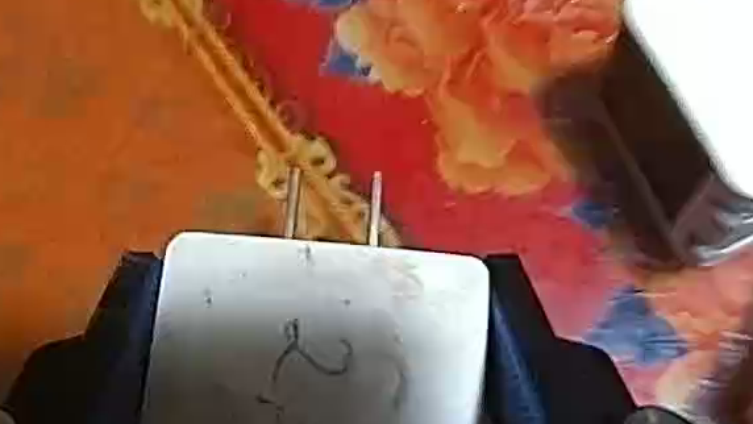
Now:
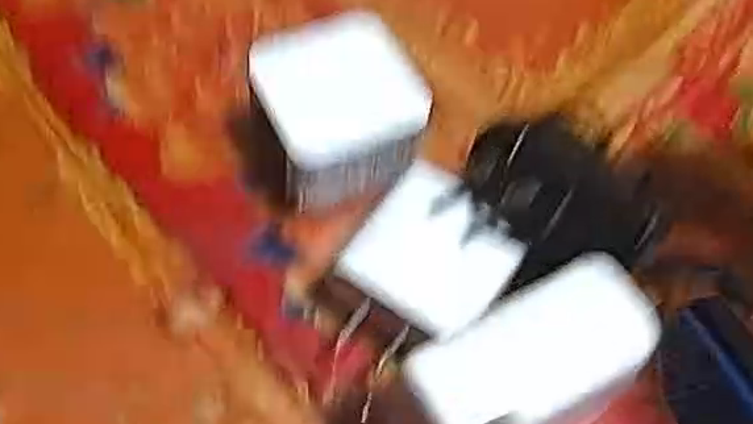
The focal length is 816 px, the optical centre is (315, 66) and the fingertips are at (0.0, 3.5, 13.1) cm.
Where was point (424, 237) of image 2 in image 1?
out of view
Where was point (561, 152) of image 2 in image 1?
out of view
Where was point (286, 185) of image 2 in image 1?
[653, 214]
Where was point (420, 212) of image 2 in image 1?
out of view
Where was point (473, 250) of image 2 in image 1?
out of view
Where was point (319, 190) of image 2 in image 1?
[729, 234]
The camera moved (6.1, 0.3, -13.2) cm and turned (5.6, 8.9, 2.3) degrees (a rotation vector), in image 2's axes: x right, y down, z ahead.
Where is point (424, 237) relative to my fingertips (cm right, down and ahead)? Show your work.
In image 1: out of view, so can't triangulate
Estimated depth: about 25.9 cm
Right of the camera = (x - centre x) * depth / focal length = (424 - 315) * 25.9 / 816 = 3.5 cm
Down from the camera = (y - centre y) * depth / focal length = (237 - 66) * 25.9 / 816 = 5.4 cm
Offset = (right, down, depth) - fingertips = (3.5, 5.4, 25.9) - (0.0, 3.5, 13.1) = (3.5, 1.9, 12.8) cm
Between the fingers? no
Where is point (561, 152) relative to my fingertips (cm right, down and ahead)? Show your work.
In image 1: out of view, so can't triangulate
Estimated depth: about 25.6 cm
Right of the camera: about 8.0 cm
Down from the camera: about 2.8 cm
Offset = (right, down, depth) - fingertips = (8.0, 2.8, 25.6) - (0.0, 3.5, 13.1) = (8.0, -0.7, 12.5) cm
Between the fingers? no
